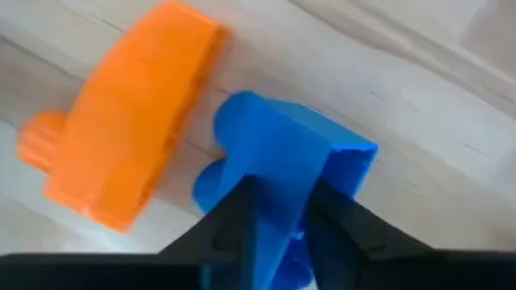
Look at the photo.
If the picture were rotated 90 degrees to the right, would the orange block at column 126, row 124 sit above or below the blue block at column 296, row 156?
above
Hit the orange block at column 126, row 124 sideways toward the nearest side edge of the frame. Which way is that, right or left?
left
